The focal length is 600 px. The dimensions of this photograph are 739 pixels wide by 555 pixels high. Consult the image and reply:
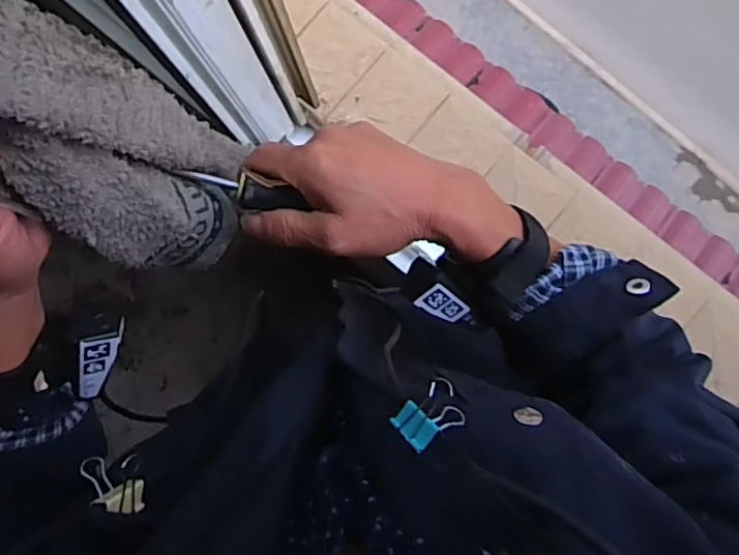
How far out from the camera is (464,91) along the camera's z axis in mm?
767

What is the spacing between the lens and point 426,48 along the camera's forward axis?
4.877ft

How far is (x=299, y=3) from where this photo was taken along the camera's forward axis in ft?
2.493

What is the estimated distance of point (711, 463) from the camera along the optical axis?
29.3cm

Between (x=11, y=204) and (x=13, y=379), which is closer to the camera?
(x=11, y=204)

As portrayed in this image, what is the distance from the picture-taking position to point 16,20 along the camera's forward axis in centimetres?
24.2

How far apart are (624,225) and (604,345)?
0.410 metres

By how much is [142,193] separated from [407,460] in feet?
0.650

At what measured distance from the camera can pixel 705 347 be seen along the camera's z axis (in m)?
0.718

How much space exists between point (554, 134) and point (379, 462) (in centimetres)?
133.6

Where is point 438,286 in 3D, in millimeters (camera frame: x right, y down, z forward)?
(46, 6, 406)

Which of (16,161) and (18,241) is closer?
(16,161)

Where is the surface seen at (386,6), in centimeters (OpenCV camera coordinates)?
(4.3, -68.2, 152.5)

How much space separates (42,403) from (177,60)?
26.5 cm

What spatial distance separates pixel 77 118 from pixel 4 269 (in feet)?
0.286

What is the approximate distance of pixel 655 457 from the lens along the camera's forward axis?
0.310m

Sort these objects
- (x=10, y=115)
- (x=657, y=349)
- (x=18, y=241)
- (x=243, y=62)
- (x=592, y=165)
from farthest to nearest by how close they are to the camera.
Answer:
(x=592, y=165) → (x=243, y=62) → (x=657, y=349) → (x=18, y=241) → (x=10, y=115)

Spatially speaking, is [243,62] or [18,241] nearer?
[18,241]

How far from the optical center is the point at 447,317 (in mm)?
423

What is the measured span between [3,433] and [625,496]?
0.326 m

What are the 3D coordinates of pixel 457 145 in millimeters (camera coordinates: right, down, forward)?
(110, -164, 750)

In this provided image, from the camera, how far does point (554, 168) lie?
0.768 metres

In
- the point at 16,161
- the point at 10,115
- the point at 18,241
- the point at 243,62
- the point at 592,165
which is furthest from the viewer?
the point at 592,165
